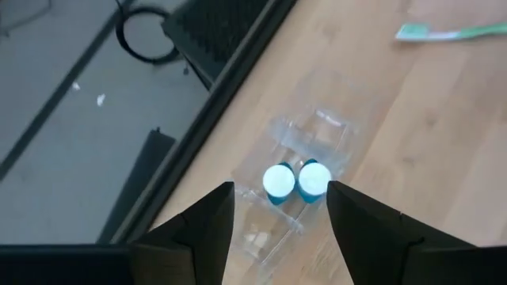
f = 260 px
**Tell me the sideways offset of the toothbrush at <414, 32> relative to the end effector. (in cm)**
right: 16.6 cm

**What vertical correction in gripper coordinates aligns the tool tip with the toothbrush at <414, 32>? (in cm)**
up: 7.7 cm

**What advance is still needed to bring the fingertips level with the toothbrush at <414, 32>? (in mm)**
212 mm

